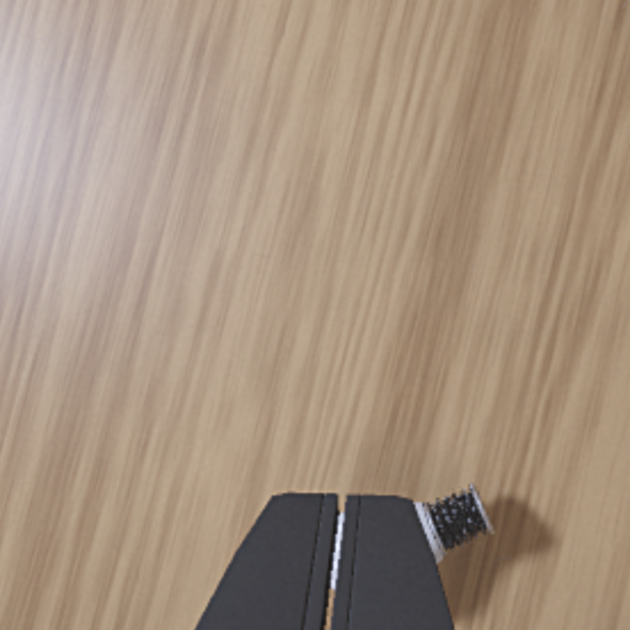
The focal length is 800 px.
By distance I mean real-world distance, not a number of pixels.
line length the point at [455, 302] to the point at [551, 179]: 0.05 m.
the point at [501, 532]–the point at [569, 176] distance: 0.12 m.
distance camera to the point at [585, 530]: 0.25 m.
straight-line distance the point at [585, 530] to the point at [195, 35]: 0.22 m.
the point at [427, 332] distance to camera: 0.27 m.
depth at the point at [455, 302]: 0.26 m.
